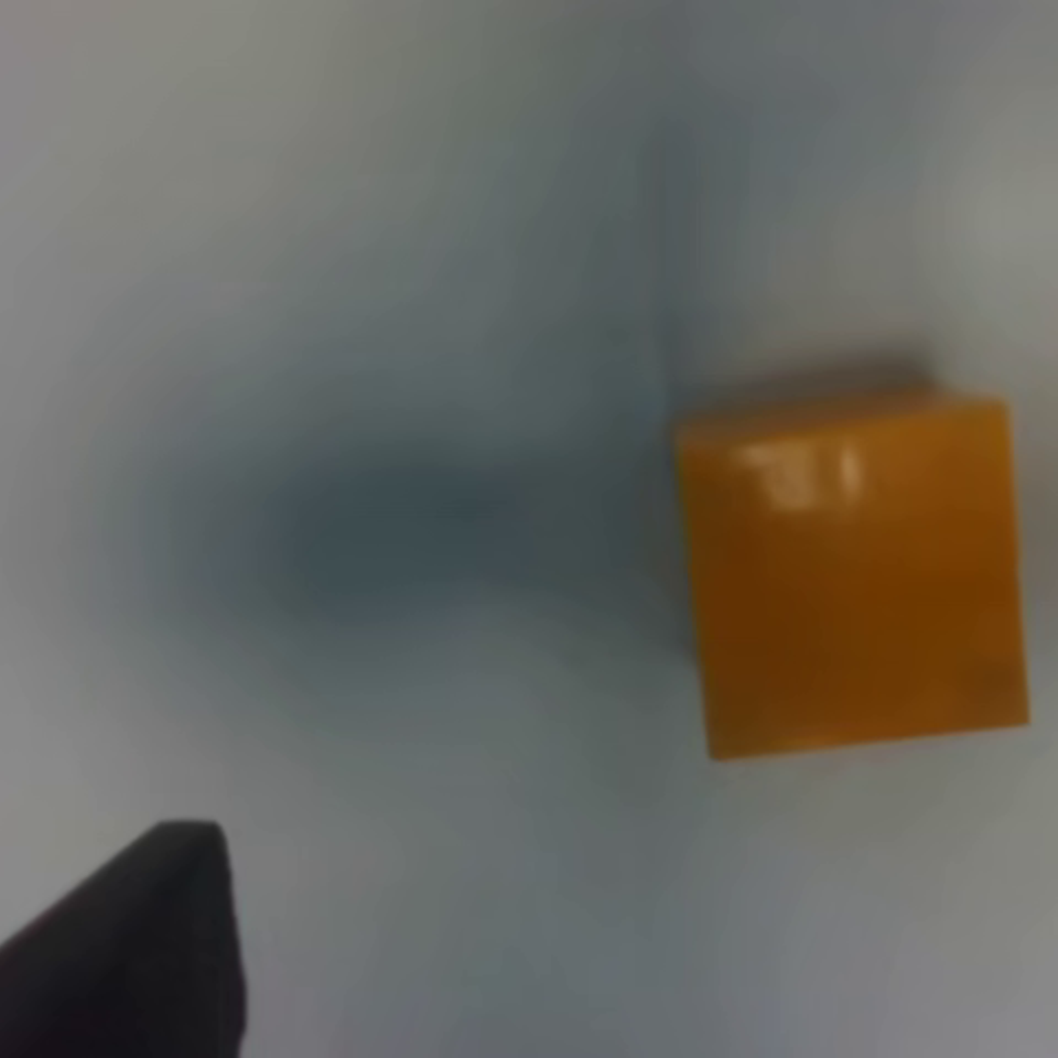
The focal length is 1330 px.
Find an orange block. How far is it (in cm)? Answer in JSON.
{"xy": [851, 523], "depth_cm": 16.3}
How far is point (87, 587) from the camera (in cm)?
20.6
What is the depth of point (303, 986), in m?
0.214
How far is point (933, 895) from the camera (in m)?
0.212
